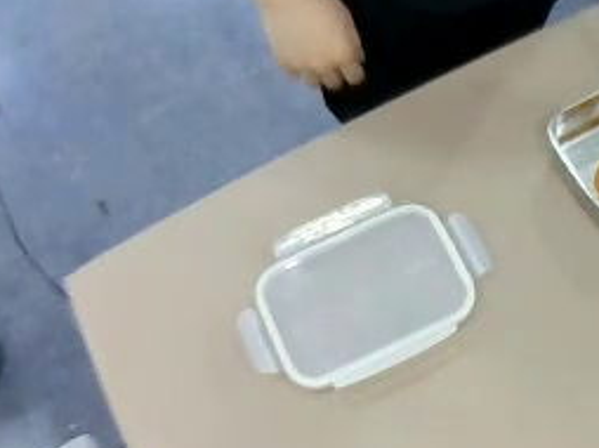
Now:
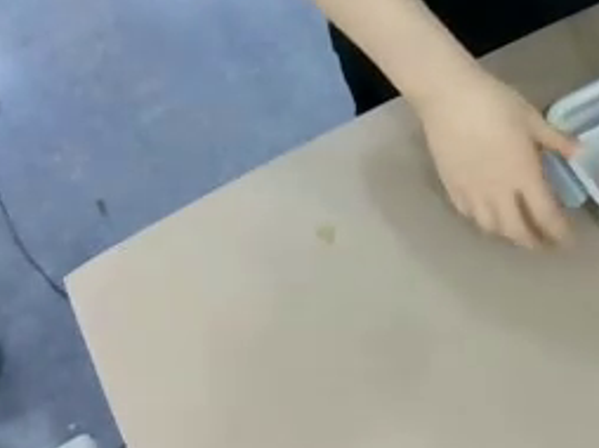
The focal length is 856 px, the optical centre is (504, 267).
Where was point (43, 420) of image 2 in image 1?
[44, 420]
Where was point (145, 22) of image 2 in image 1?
[145, 23]
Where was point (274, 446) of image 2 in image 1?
[275, 446]
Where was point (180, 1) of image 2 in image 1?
[180, 2]
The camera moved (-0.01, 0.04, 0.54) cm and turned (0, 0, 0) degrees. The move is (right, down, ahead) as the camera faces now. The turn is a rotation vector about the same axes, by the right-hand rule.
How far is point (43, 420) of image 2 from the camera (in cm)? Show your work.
Same point in image 1: (44, 420)
Lens distortion: too large to triangulate
Estimated depth ≈ 162.2 cm
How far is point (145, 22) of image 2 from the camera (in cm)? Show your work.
Same point in image 1: (145, 23)
Lens distortion: too large to triangulate
Estimated depth ≈ 198.7 cm
